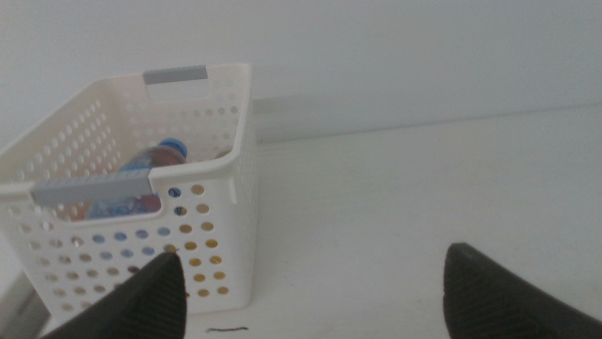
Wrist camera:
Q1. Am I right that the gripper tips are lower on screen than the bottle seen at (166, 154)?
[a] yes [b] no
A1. a

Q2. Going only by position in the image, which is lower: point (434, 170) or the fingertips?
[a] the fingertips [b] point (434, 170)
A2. a

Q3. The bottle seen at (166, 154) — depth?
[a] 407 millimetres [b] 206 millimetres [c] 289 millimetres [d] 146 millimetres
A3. a

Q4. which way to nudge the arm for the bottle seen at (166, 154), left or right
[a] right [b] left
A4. b

